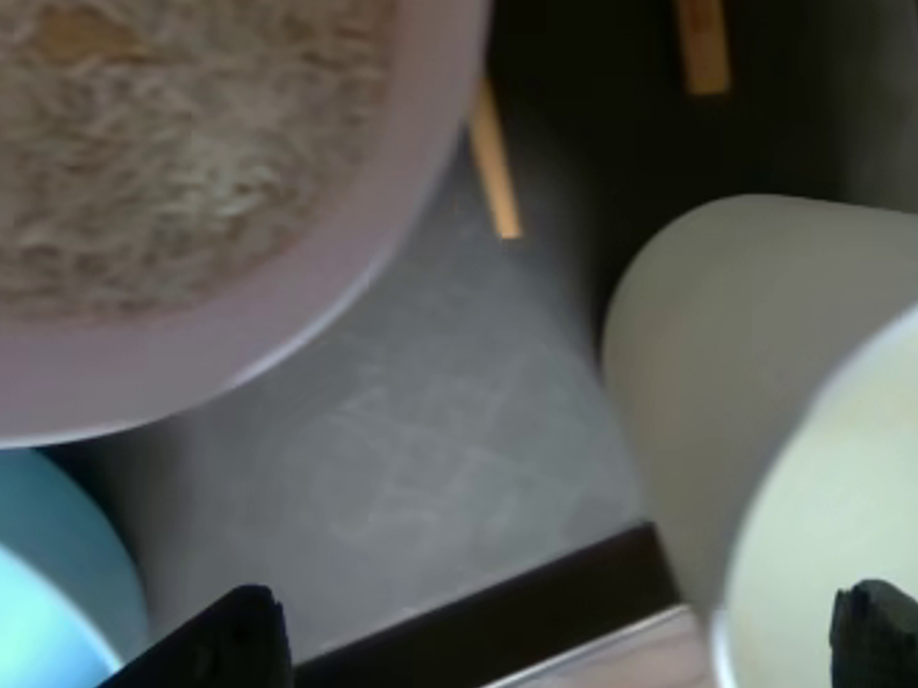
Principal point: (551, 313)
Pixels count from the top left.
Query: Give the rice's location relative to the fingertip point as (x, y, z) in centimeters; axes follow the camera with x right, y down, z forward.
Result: (-6.8, -7.8, 3.2)
